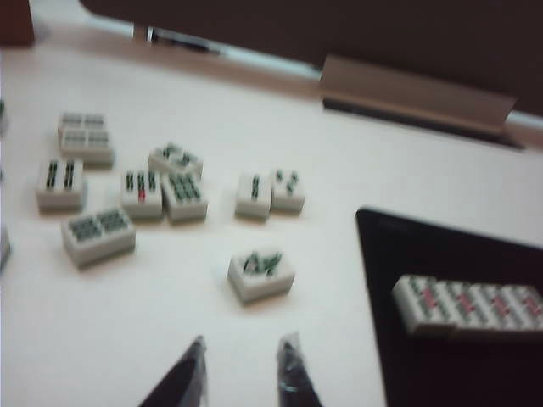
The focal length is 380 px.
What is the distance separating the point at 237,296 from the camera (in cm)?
29.8

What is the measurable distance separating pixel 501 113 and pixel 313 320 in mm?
647

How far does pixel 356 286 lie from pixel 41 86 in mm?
442

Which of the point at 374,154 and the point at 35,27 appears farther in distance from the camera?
the point at 35,27

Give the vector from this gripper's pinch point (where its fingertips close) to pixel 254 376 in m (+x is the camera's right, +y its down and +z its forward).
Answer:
(-0.007, 0.075, 0.157)

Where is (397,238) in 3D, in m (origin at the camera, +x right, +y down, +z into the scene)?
(0.122, 0.035, 0.398)

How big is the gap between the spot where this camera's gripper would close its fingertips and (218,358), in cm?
17.6

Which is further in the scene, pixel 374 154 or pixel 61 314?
pixel 374 154

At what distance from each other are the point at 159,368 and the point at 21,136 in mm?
291

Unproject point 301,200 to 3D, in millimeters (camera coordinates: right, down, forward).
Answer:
(23, -4, 385)

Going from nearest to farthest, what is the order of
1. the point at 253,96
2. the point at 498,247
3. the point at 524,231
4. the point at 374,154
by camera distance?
the point at 498,247, the point at 524,231, the point at 374,154, the point at 253,96

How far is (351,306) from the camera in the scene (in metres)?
0.317

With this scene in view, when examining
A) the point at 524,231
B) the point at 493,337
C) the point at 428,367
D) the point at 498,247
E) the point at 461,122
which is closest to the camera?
the point at 428,367

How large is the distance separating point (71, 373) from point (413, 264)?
29.3 cm

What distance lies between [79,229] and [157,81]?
0.343 m

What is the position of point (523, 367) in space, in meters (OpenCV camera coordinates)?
(0.193, 0.129, 0.305)

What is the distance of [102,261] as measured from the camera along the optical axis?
294 millimetres

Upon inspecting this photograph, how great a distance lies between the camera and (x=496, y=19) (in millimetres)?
649

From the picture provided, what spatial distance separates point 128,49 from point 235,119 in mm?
254

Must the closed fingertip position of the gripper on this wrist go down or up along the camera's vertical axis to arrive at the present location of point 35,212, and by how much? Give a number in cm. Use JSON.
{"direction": "up", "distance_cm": 3.1}

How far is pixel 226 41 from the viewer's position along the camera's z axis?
0.678 m

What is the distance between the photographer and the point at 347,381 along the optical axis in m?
0.264

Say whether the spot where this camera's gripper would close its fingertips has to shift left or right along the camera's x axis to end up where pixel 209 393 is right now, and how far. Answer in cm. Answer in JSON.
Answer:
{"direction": "left", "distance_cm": 3.3}

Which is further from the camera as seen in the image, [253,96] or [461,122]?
[461,122]

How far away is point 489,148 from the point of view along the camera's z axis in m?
0.661

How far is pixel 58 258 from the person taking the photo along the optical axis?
28.8 centimetres

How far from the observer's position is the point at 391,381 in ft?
0.888
